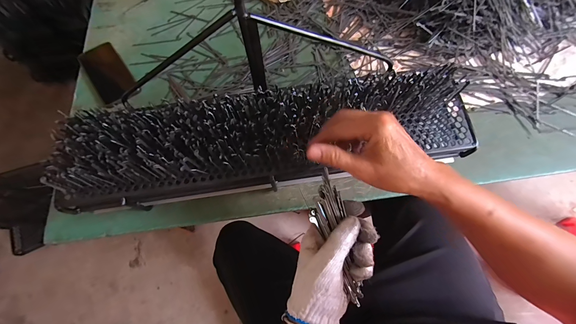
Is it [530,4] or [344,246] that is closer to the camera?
[344,246]

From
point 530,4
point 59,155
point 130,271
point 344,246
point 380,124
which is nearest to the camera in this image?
point 380,124

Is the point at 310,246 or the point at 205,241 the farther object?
the point at 205,241

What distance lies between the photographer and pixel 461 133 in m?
0.382

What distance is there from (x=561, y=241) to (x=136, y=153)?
1.568 ft

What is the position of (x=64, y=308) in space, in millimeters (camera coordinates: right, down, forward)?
(-800, 524, 919)

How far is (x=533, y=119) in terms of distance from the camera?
482mm

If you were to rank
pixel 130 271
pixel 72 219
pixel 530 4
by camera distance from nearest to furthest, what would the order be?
pixel 72 219, pixel 530 4, pixel 130 271

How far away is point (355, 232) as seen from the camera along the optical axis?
0.905ft

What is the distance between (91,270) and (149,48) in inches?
34.62

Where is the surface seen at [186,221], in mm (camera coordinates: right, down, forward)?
(-172, 102, 438)

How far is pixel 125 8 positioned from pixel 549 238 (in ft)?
2.879

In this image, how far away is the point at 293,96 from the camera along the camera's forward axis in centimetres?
35.9

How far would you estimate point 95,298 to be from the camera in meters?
0.940

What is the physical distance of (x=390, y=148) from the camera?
0.241 meters

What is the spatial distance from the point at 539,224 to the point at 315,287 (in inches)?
9.09

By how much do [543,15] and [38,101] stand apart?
1.927 m

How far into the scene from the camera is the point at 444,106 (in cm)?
39.2

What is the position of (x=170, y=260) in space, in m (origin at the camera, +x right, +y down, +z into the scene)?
(-0.445, 0.373, 0.975)

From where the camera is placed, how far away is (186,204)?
1.475 feet

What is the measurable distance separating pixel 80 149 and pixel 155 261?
2.589 feet

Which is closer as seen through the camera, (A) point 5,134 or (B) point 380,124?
(B) point 380,124

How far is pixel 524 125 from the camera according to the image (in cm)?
48.1
